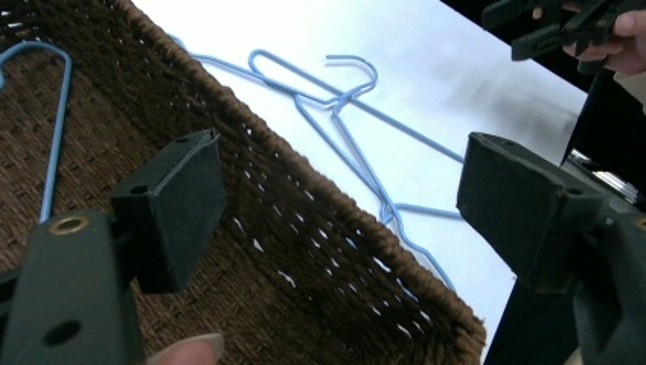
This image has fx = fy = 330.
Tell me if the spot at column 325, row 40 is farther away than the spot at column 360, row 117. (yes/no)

Yes

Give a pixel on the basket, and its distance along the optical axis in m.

column 305, row 221, 0.163 meters

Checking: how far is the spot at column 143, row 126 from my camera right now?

About 0.258 meters

